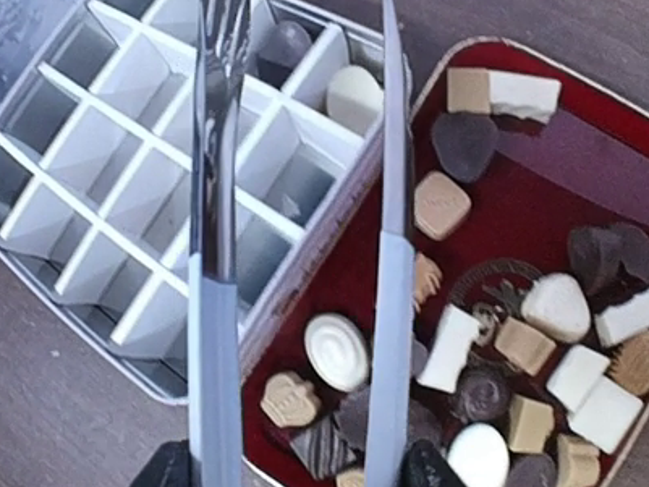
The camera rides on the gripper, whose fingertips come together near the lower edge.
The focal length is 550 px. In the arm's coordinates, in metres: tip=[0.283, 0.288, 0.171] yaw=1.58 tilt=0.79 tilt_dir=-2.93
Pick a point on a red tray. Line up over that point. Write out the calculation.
Red tray: at (606, 164)
Going straight down, the gripper lands at: (363, 410)
Gap right in the image ≈ 0.129 m
Gap up in the image ≈ 0.106 m
Image right, in the arm's axes = (cos(yaw), sin(yaw)) = (cos(1.58), sin(1.58)) = (-0.009, 1.000)
Image up, in the arm's axes = (-sin(yaw), cos(yaw)) = (-1.000, -0.009)
Move = gap right × image right + gap up × image up = 0.129 × (-0.009, 1.000) + 0.106 × (-1.000, -0.009) = (-0.107, 0.128) m
Target = tip + move = (0.283, 0.288) + (-0.107, 0.128) = (0.176, 0.416) m
Length of the move = √((-0.107)² + 0.128²) = 0.167 m
Already lined up (within 0.02 m)? 0.167 ≥ 0.02, so no
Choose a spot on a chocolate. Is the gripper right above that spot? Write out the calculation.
Chocolate: at (465, 136)
Going straight down, the gripper lands at: (363, 410)
Gap right in the image ≈ 0.054 m
Gap up in the image ≈ 0.120 m
Image right, in the arm's axes = (cos(yaw), sin(yaw)) = (cos(1.58), sin(1.58)) = (-0.009, 1.000)
Image up, in the arm's axes = (-sin(yaw), cos(yaw)) = (-1.000, -0.009)
Move = gap right × image right + gap up × image up = 0.054 × (-0.009, 1.000) + 0.120 × (-1.000, -0.009) = (-0.120, 0.053) m
Target = tip + move = (0.283, 0.288) + (-0.120, 0.053) = (0.163, 0.341) m
Length of the move = √((-0.120)² + 0.053²) = 0.131 m
Lined up (within 0.02 m)? 0.131 ≥ 0.02, so no
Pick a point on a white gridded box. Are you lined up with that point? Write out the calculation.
White gridded box: at (55, 196)
Going straight down, the gripper lands at: (363, 410)
Gap right in the image ≈ -0.153 m
Gap up in the image ≈ 0.103 m
Image right, in the arm's axes = (cos(yaw), sin(yaw)) = (cos(1.58), sin(1.58)) = (-0.009, 1.000)
Image up, in the arm's axes = (-sin(yaw), cos(yaw)) = (-1.000, -0.009)
Move = gap right × image right + gap up × image up = -0.153 × (-0.009, 1.000) + 0.103 × (-1.000, -0.009) = (-0.102, -0.154) m
Target = tip + move = (0.283, 0.288) + (-0.102, -0.154) = (0.181, 0.134) m
Length of the move = √((-0.102)² + (-0.154)²) = 0.185 m
Lined up (within 0.02 m)? 0.185 ≥ 0.02, so no
